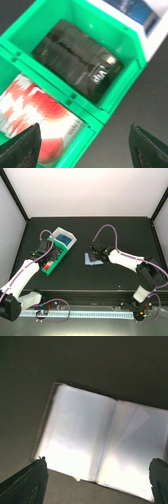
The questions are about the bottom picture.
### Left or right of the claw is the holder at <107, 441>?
right

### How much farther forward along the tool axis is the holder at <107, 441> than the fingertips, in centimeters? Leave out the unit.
6.6

